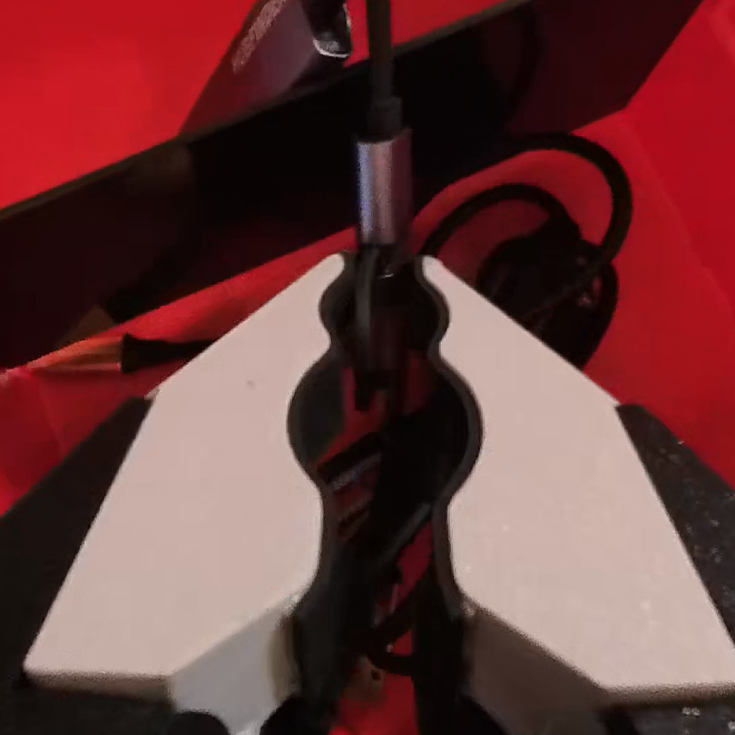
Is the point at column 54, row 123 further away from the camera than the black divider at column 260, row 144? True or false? True
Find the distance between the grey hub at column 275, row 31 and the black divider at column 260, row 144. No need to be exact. 2 cm
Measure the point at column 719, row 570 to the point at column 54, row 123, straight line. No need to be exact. 21 cm
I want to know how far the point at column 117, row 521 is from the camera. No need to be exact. 8 cm
